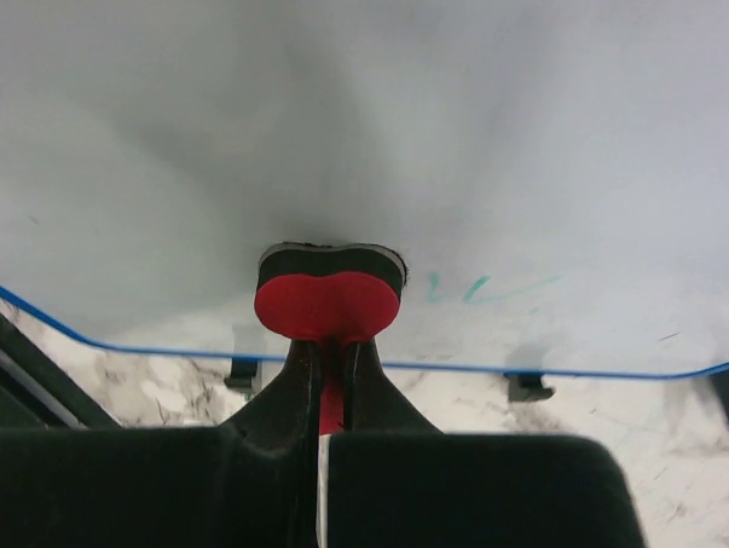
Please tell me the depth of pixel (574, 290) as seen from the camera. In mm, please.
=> I'd estimate 136 mm.
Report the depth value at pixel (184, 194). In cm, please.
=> I'd say 9.7 cm.
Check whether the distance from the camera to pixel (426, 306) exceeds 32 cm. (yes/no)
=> no
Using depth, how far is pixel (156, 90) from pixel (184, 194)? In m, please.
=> Estimated: 0.030 m.
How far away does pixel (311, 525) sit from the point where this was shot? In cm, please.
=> Maybe 7.2 cm.
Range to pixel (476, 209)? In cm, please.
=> The depth is 9.8 cm.
